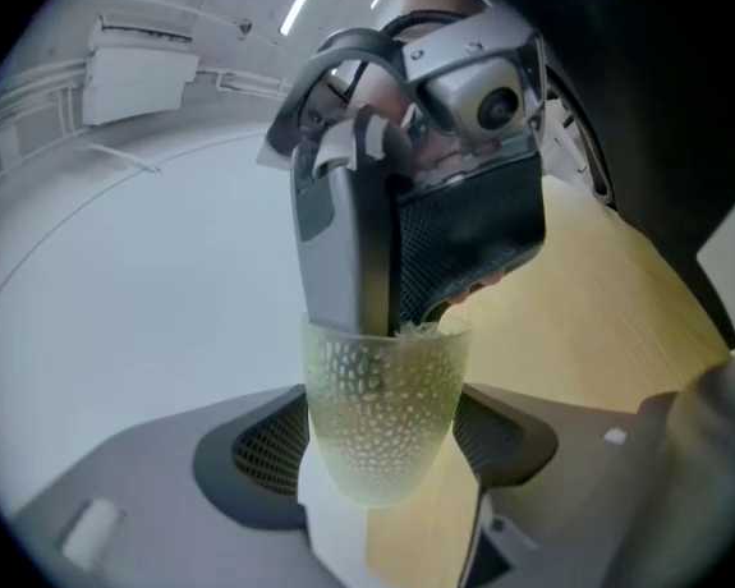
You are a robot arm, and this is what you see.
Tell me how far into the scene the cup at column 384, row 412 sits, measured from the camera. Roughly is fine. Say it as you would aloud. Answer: Fifty millimetres.
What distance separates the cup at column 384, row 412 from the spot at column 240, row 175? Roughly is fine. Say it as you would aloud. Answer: One thousand three hundred twenty-six millimetres.
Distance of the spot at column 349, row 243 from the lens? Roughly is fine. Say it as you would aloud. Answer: Seventy millimetres.
